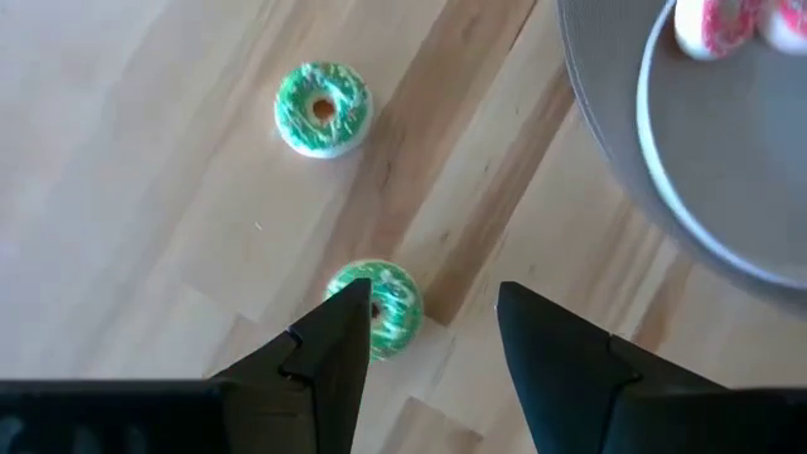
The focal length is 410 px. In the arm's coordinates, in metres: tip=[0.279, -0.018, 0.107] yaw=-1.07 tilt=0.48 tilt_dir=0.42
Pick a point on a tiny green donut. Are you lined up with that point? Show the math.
Tiny green donut: at (385, 305)
Where the gripper would land: (418, 294)
Error right in the picture ≈ -0.017 m
Error up in the picture ≈ -0.006 m
Picture right, in the arm's axes = (cos(yaw), sin(yaw)) = (cos(-1.07), sin(-1.07)) = (0.480, -0.877)
Picture up, in the arm's axes = (-sin(yaw), cos(yaw)) = (0.877, 0.480)
Move = error right × picture right + error up × picture up = -0.017 × (0.480, -0.877) + (-0.006) × (0.877, 0.480) = (-0.013, 0.012) m
New position = tip + move = (0.279, -0.018) + (-0.013, 0.012) = (0.266, -0.006) m
Length of the move = √((-0.013)² + 0.012²) = 0.018 m
Lined up (within 0.02 m)? 0.018 < 0.02, so yes
